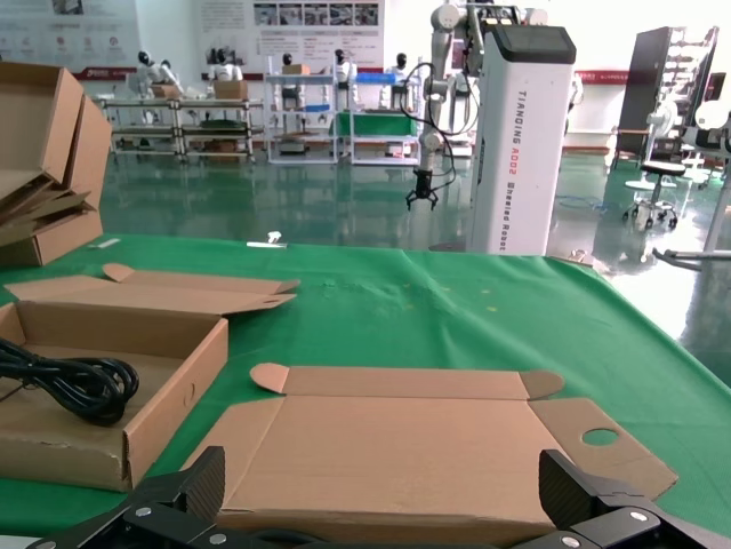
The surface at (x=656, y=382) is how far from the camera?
0.46 m
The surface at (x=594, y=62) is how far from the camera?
5.07 m
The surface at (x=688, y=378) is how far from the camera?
0.47 m
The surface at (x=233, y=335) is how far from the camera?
0.54 m
